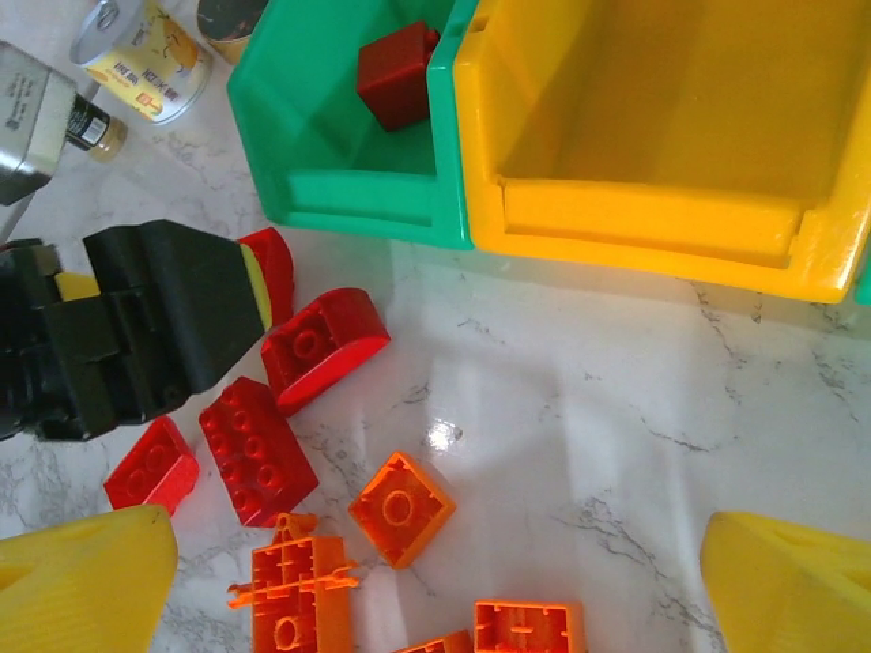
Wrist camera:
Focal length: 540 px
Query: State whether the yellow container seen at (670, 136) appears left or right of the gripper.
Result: right
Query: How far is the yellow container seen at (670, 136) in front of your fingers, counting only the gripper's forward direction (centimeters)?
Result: 16.0
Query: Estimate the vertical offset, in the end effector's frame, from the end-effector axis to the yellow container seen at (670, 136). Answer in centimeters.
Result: 5.3 up
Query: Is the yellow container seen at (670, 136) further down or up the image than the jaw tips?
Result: up
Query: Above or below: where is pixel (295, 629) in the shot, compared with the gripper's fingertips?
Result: below
